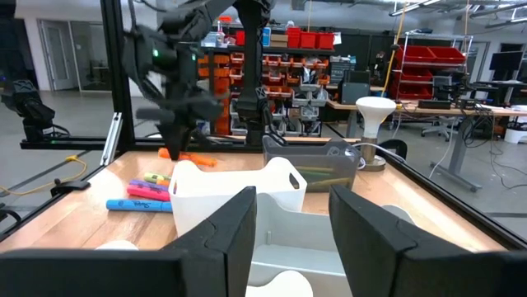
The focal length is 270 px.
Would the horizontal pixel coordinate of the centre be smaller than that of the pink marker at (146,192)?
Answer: No
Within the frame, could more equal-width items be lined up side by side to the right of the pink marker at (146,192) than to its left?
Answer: Yes
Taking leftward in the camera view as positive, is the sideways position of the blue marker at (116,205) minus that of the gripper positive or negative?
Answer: Positive
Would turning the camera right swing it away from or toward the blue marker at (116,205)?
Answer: Away from
